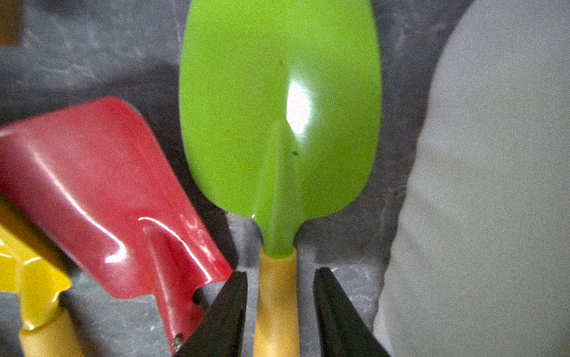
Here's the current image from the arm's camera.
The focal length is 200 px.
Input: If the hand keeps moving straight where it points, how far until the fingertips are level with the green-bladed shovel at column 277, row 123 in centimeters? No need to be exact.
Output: approximately 1 centimetre
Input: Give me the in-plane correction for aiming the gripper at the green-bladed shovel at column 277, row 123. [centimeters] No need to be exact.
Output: left by 0 centimetres, then up by 7 centimetres
